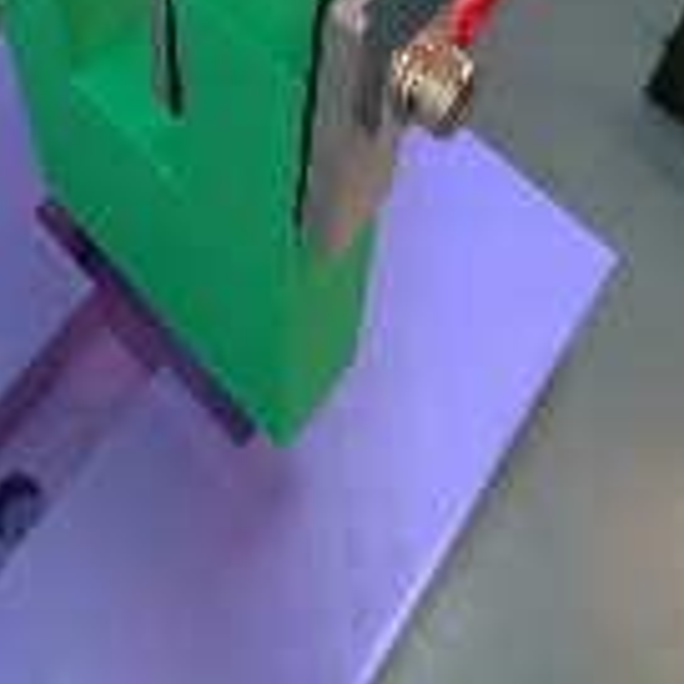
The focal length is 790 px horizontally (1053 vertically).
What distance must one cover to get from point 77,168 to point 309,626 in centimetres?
12.0

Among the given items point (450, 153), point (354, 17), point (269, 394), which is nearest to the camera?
point (354, 17)

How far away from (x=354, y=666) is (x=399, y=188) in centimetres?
13.0

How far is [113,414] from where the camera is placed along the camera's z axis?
274 mm

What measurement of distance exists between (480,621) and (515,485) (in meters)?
0.043

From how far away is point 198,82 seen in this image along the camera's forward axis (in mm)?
138

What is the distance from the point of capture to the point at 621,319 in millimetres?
353

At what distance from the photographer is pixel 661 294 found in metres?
0.360

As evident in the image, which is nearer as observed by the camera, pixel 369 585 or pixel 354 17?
pixel 354 17

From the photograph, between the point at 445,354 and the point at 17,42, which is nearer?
the point at 17,42

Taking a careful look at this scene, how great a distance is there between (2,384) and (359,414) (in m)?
0.119

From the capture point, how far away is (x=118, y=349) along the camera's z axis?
0.930ft

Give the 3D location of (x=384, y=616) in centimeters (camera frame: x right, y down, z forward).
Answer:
(1.2, 6.1, 24.1)

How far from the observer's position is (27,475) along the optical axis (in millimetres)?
262

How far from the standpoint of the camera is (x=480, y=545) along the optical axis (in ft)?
1.016

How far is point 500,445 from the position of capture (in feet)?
0.870

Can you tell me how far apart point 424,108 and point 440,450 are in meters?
0.160

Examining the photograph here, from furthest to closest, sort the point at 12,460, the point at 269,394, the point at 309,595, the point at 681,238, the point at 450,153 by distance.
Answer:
1. the point at 681,238
2. the point at 450,153
3. the point at 12,460
4. the point at 309,595
5. the point at 269,394

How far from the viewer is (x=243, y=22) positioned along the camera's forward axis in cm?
12.4

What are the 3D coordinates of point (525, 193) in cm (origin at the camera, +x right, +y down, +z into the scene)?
(6.7, -4.1, 30.2)

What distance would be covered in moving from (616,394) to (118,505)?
0.206 m

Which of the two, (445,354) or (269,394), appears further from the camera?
(445,354)

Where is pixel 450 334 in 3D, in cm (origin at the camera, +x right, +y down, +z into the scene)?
(3.6, -0.2, 27.7)
